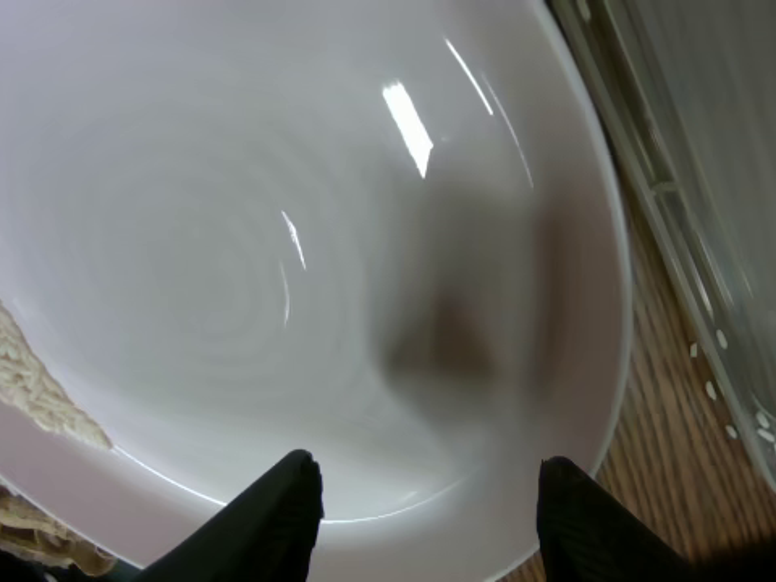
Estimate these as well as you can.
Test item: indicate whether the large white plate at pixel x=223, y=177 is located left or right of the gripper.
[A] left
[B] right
A

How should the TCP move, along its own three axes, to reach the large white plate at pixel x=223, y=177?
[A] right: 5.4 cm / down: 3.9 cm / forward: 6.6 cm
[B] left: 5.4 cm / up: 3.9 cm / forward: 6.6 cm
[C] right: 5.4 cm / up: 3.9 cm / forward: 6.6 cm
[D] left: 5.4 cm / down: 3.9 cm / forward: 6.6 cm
B

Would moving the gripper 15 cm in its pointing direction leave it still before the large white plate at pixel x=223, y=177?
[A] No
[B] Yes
A

